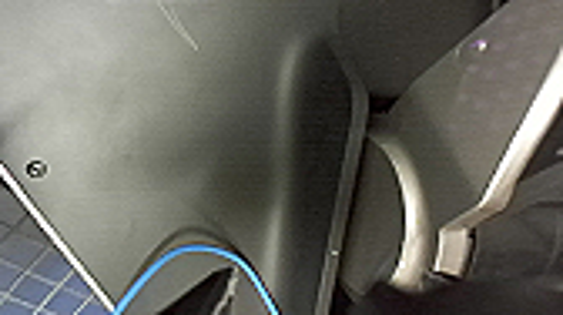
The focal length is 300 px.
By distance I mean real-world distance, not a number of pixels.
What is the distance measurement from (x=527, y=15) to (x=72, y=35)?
0.214 meters

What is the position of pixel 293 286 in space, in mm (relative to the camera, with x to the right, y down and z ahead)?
(11, 85, 211)

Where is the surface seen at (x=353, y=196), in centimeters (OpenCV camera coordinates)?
(4.9, 1.9, 19.3)

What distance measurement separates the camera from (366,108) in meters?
0.173

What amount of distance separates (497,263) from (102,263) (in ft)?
0.719

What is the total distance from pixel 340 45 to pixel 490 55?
88mm

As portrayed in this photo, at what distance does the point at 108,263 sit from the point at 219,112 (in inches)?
4.48

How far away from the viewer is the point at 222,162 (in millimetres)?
195

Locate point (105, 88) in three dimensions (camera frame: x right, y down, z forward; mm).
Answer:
(-97, -44, 168)

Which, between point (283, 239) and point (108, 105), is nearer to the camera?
point (108, 105)

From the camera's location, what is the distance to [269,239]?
0.689 feet

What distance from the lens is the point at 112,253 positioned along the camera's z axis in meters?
0.181

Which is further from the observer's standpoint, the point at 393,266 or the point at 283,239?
the point at 283,239

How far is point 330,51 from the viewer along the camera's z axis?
187 mm

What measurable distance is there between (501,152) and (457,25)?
8.00 inches

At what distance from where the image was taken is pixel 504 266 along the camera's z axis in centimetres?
15.4

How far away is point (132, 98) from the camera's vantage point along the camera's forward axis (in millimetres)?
173

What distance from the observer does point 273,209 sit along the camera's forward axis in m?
0.207

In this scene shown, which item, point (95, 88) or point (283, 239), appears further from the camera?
point (283, 239)

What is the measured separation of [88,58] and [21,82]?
35 mm

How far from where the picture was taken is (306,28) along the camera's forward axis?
0.197 m
